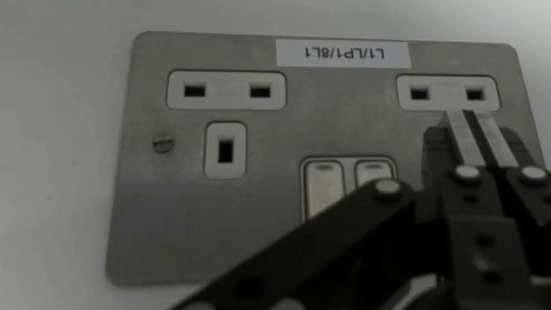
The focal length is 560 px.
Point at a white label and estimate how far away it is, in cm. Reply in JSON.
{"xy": [304, 53], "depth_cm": 20.8}
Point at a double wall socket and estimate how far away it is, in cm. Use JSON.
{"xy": [267, 122], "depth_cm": 19.2}
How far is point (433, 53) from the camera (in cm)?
21.9
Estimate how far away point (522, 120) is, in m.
0.211
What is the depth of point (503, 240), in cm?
9.6
